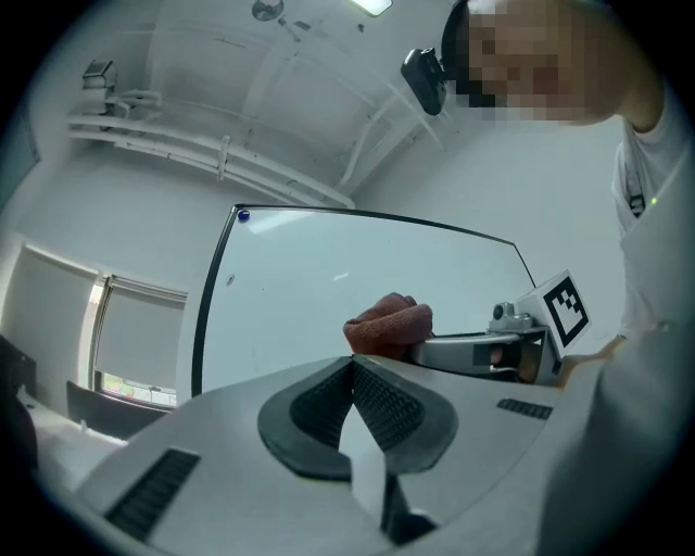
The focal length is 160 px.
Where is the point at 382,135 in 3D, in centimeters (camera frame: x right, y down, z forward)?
(41.9, -175.8, 165.7)

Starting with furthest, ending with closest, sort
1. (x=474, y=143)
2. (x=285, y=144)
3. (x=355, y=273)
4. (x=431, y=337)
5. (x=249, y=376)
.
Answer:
(x=285, y=144) > (x=474, y=143) > (x=355, y=273) > (x=249, y=376) > (x=431, y=337)

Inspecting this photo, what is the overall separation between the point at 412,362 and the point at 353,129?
2370 mm

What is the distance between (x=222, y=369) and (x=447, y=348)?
1.066 feet

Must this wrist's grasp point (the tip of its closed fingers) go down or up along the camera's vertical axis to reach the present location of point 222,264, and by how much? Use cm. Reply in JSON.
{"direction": "up", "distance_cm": 7.7}

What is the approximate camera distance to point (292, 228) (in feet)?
1.231

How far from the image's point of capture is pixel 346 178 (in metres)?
1.616

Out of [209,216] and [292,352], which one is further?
[209,216]

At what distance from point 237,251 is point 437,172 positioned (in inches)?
72.07

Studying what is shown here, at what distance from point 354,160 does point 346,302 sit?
177.9 centimetres

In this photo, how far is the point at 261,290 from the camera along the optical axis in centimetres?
29.3

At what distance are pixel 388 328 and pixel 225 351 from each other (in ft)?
0.898

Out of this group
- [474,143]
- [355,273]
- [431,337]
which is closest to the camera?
[431,337]

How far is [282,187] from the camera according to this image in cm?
142.3

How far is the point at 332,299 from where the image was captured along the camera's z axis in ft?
1.056

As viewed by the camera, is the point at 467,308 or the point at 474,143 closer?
the point at 467,308

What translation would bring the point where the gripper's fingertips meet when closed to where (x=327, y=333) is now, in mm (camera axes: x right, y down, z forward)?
(-48, 52, 179)

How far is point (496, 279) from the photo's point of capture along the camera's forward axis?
18.94 inches

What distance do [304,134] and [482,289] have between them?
234.0cm

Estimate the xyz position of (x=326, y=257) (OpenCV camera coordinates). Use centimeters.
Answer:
(-5.1, -4.0, 36.1)

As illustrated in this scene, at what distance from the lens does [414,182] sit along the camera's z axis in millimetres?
1586

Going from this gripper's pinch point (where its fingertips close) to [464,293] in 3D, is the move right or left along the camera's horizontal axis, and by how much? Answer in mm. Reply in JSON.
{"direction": "right", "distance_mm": 318}

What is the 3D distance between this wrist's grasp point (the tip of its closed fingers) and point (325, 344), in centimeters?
19.0

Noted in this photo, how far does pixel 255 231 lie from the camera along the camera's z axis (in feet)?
1.132

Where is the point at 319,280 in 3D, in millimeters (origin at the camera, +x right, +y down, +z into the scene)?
(-60, 10, 333)

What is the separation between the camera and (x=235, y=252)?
1.014 feet
